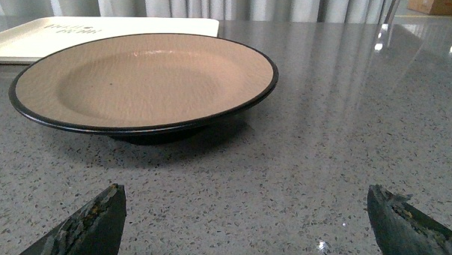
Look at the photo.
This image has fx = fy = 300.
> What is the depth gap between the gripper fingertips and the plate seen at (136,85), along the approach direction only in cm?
Around 21.2cm.
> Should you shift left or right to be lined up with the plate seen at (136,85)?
Left.
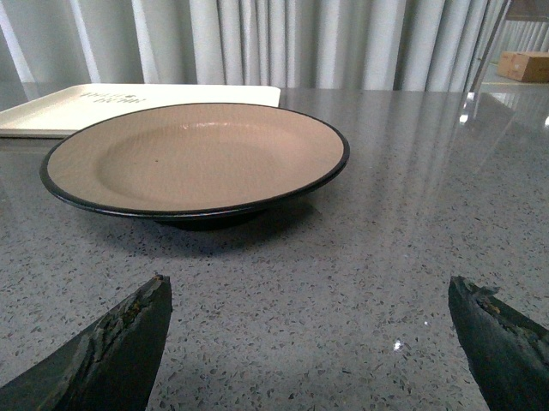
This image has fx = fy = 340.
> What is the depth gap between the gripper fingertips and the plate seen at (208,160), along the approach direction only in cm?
Around 21.5cm.
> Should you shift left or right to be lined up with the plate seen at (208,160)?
Left.
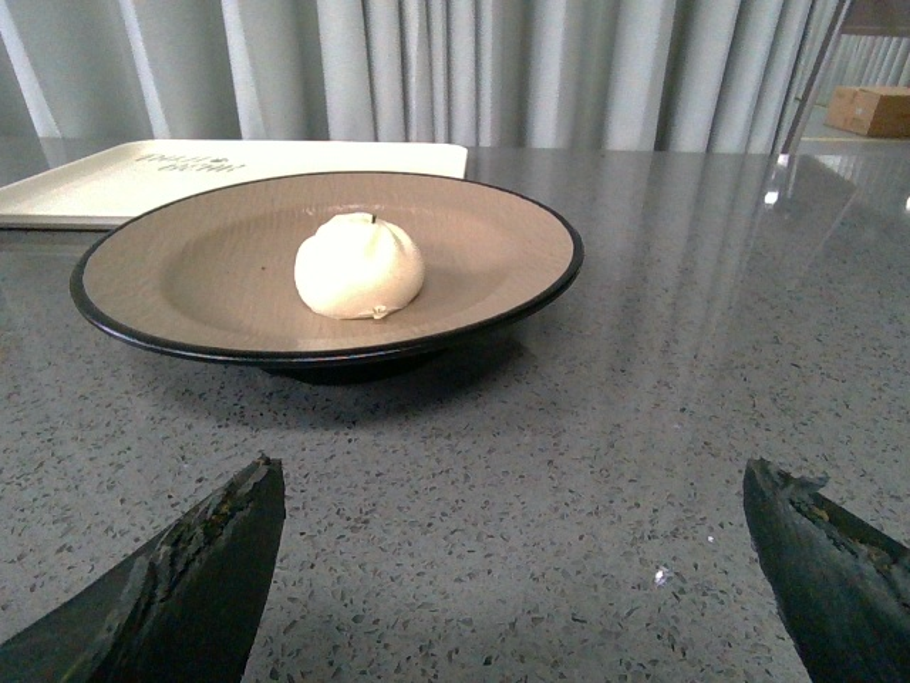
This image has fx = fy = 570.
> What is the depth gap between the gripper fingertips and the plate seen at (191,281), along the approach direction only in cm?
Around 17.3cm.
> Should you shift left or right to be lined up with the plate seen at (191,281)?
Left.
